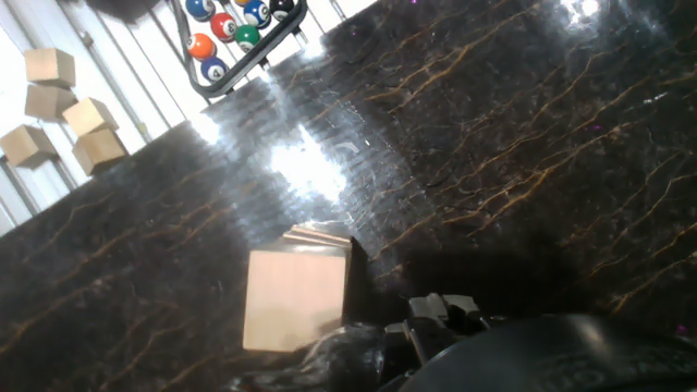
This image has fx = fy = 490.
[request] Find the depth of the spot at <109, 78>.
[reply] 49.7 centimeters
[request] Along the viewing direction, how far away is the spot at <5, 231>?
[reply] 49.1 centimeters
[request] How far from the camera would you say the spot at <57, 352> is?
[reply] 48.6 centimeters
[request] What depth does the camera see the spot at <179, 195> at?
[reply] 49.1 centimeters
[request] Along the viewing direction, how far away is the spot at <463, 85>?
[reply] 49.6 centimeters
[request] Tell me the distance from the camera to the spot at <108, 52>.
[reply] 49.7 centimeters
